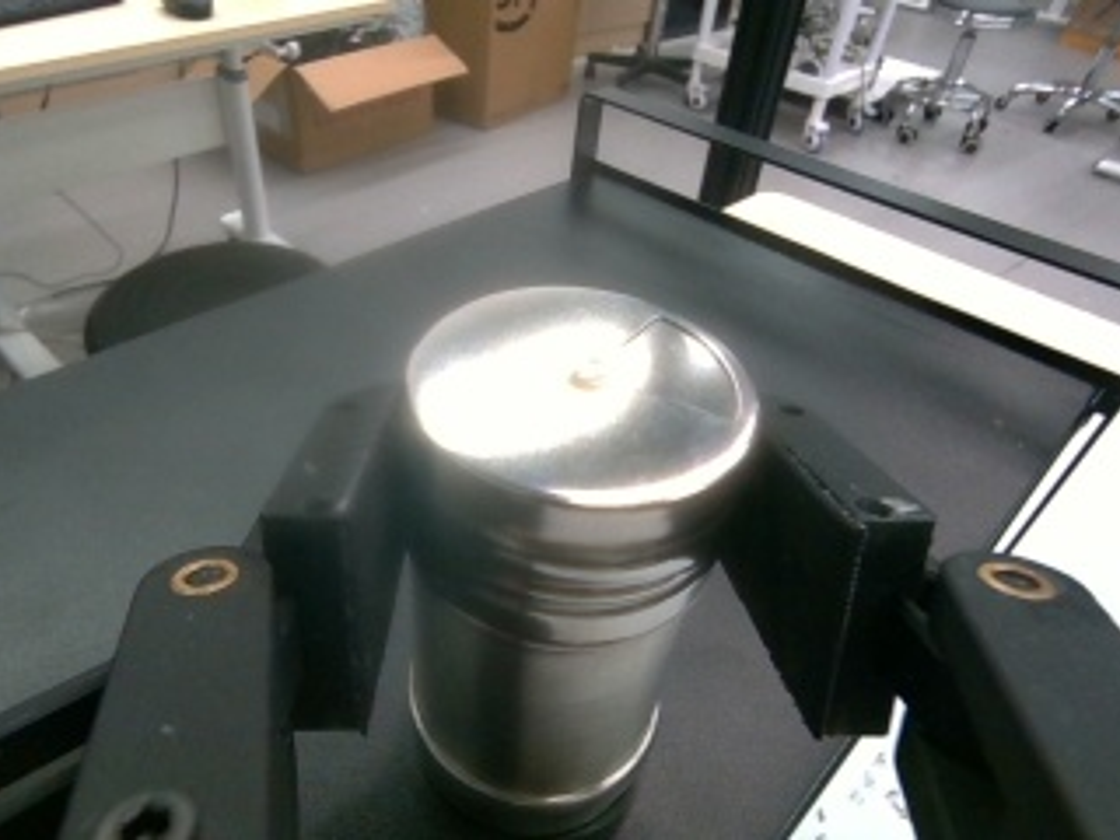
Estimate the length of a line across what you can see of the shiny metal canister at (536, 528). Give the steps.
Physical span ≈ 6.4 cm
Edges: (444, 767), (628, 294)
Span in the image = √((628 - 444)² + (767 - 294)²) = 508 px
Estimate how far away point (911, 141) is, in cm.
260.6
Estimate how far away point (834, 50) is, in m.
2.362
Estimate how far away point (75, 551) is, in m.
0.162
